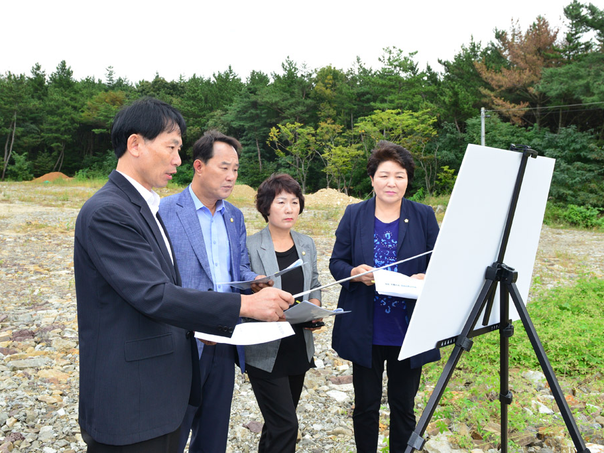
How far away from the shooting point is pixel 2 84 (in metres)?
37.4

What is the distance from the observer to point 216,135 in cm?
250

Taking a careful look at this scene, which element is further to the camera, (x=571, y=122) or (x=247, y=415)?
(x=571, y=122)

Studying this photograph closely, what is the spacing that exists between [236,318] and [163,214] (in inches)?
39.1

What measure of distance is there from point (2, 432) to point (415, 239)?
2924 mm

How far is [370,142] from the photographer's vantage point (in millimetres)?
33033

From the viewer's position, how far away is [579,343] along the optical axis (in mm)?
4099

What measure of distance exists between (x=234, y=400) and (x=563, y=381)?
272cm

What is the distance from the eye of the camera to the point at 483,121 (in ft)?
76.5

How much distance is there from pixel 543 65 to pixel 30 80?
47.6m

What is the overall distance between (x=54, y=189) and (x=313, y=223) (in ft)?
62.2

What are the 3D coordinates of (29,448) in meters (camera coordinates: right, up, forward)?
(-1.71, -1.39, 2.86)

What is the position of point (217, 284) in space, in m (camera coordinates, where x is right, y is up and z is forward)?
(-0.43, -0.29, 2.32)

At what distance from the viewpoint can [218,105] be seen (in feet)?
150

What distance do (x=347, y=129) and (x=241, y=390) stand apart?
112 feet

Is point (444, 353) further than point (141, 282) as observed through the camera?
Yes

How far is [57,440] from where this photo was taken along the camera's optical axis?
2.97 metres

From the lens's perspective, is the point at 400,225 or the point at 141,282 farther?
the point at 400,225

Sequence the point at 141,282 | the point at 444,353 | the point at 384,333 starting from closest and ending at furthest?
the point at 141,282, the point at 384,333, the point at 444,353

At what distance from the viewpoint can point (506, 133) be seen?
962 inches

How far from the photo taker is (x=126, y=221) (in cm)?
145

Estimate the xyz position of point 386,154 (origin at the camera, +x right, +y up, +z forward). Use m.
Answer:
(0.46, 0.40, 2.51)

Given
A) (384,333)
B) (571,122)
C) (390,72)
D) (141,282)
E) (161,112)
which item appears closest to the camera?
(141,282)
